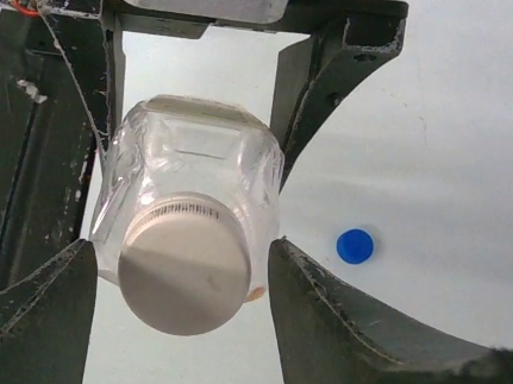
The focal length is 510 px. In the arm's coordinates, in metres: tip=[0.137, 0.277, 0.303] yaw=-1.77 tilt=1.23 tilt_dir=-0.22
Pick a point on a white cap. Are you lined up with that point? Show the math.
White cap: at (186, 277)
Where the gripper would land if lowered straight down: (180, 250)
Offset right in the image ≈ 0.001 m
Offset up in the image ≈ -0.007 m
Image right, in the arm's axes = (cos(yaw), sin(yaw)) = (cos(-1.77), sin(-1.77)) = (-0.198, -0.980)
Image up, in the arm's axes = (-sin(yaw), cos(yaw)) = (0.980, -0.198)
Move = offset right · image right + offset up · image up = 0.001 · (-0.198, -0.980) + (-0.007) · (0.980, -0.198) = (-0.007, 0.000) m
Goal = tip + move = (0.137, 0.277) + (-0.007, 0.000) = (0.130, 0.277) m
Length of the move = √((-0.007)² + 0.000²) = 0.007 m
Lined up (within 0.02 m)? 0.007 < 0.02, so yes
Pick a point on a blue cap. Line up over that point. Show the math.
Blue cap: at (354, 245)
Where the gripper would land if lowered straight down: (180, 250)
Offset right in the image ≈ 0.164 m
Offset up in the image ≈ 0.071 m
Image right, in the arm's axes = (cos(yaw), sin(yaw)) = (cos(-1.77), sin(-1.77)) = (-0.198, -0.980)
Image up, in the arm's axes = (-sin(yaw), cos(yaw)) = (0.980, -0.198)
Move = offset right · image right + offset up · image up = 0.164 · (-0.198, -0.980) + 0.071 · (0.980, -0.198) = (0.037, -0.175) m
Goal = tip + move = (0.137, 0.277) + (0.037, -0.175) = (0.174, 0.102) m
Length of the move = √(0.037² + (-0.175)²) = 0.179 m
Lined up already (within 0.02 m)? 0.179 ≥ 0.02, so no
